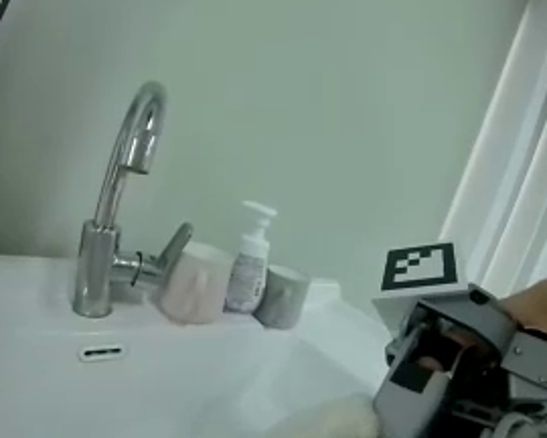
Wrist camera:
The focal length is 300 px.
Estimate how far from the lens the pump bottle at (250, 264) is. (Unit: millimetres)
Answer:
456 millimetres
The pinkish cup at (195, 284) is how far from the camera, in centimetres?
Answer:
39.0 centimetres
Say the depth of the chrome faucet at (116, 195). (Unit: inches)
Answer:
13.7 inches
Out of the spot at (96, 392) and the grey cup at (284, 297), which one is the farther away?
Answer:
the grey cup at (284, 297)
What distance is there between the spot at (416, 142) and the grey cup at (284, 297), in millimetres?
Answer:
805 millimetres
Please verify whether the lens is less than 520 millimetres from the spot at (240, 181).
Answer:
no
